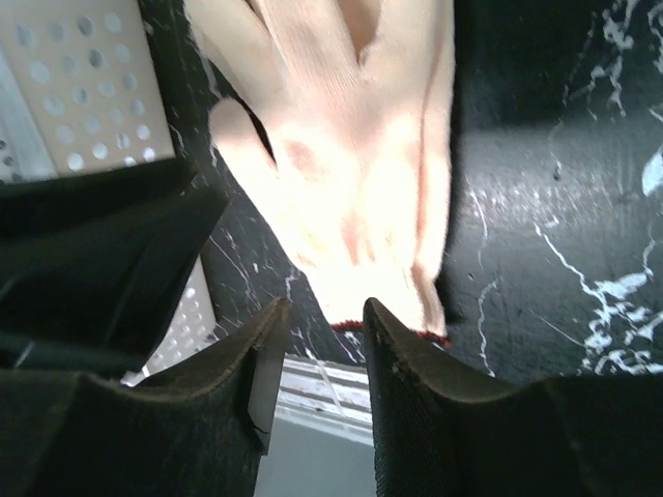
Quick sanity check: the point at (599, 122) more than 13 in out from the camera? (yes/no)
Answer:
No.
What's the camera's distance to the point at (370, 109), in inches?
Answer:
~6.8 in.
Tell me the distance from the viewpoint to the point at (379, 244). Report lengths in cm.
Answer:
~21.0 cm.
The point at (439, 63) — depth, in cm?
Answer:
~15.9 cm.
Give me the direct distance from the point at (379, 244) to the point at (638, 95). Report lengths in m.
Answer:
~0.120 m.
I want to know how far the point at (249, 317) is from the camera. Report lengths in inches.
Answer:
~13.7 in.
